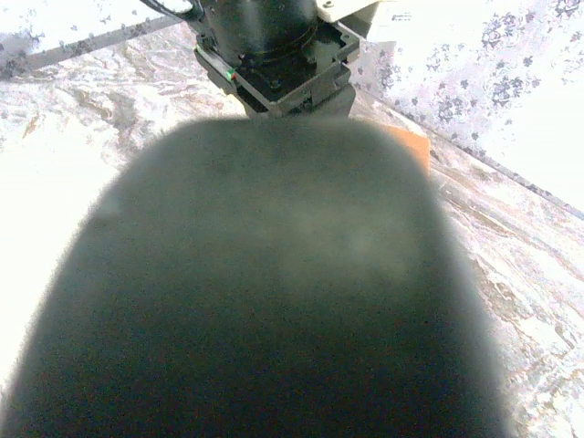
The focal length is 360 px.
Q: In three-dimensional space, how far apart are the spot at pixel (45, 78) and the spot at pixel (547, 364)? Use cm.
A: 75.2cm
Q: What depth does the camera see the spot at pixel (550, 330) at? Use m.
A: 0.400m
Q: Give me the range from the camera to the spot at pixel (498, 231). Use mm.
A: 481mm
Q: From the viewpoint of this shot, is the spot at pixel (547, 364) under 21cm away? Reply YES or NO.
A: NO
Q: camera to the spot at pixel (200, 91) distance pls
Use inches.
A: 22.2in
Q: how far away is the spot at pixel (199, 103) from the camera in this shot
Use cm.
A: 54.5cm
